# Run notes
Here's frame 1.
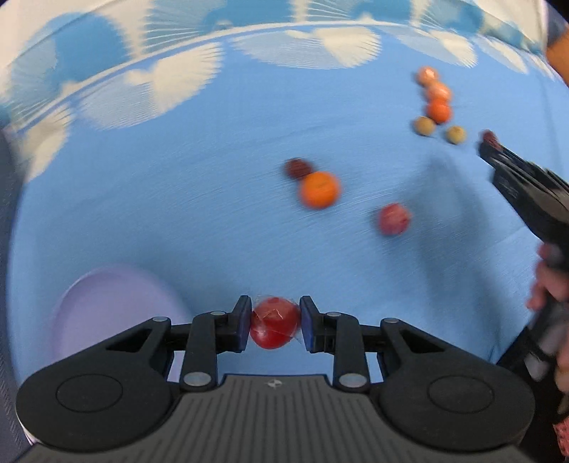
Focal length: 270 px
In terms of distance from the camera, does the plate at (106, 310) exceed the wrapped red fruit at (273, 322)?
yes
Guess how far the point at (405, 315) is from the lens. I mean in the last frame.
around 8.8 in
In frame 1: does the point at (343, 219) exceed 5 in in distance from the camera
yes
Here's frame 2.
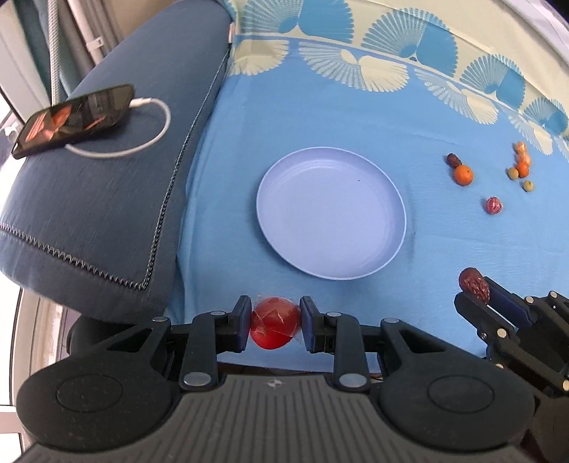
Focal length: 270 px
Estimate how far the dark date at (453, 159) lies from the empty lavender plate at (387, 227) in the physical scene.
around 8.8 in
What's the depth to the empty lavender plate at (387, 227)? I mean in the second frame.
around 13.6 in
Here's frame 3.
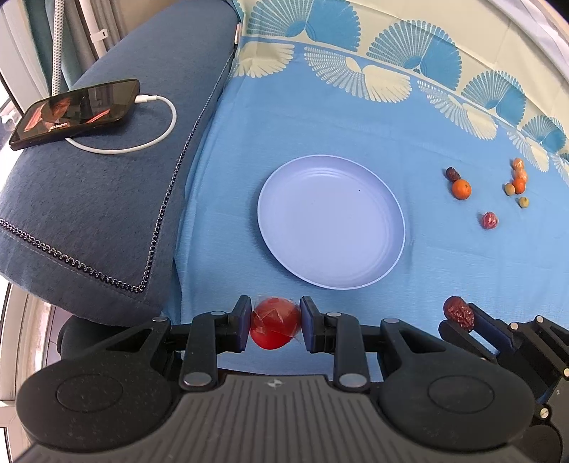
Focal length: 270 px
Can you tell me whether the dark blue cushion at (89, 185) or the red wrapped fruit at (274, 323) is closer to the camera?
the red wrapped fruit
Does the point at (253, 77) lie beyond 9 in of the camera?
yes
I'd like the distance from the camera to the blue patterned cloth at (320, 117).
around 17.9 in
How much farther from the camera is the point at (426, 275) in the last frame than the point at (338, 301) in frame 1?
4.0 in
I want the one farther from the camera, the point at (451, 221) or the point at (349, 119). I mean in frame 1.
the point at (349, 119)
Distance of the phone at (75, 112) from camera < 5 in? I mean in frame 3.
no
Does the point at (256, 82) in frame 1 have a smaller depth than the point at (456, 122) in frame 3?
yes
